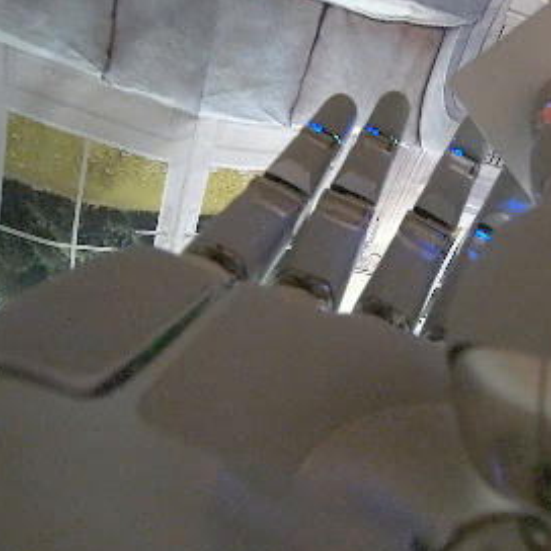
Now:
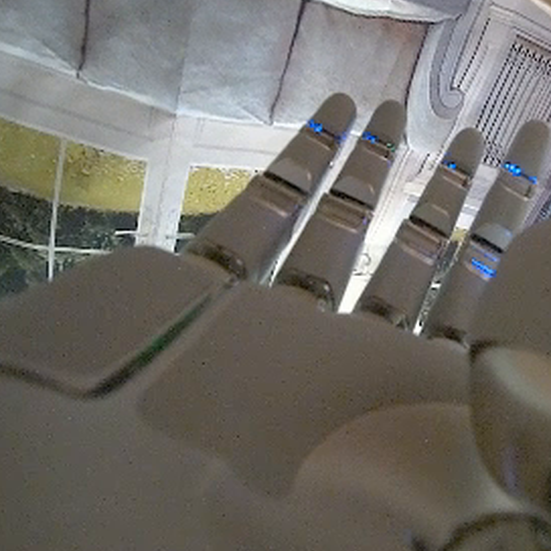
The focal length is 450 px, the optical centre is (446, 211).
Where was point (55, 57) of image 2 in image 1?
[82, 59]
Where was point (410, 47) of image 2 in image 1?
[427, 51]
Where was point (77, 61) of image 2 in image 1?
[104, 63]
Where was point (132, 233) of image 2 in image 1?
[152, 232]
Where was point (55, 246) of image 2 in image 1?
[77, 244]
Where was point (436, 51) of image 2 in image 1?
[452, 55]
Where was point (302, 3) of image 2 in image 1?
[324, 7]
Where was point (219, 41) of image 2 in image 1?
[242, 45]
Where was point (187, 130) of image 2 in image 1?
[208, 132]
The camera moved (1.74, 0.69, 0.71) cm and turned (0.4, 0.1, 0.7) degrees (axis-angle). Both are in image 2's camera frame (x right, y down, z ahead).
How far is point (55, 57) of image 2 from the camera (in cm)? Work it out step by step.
Same point in image 1: (82, 59)
Lens distortion: small, but non-square pixels can throw off triangulation
Depth: about 44.3 cm
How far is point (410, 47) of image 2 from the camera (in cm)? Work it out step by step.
Same point in image 1: (427, 51)
Lens distortion: small, but non-square pixels can throw off triangulation
Depth: about 58.6 cm
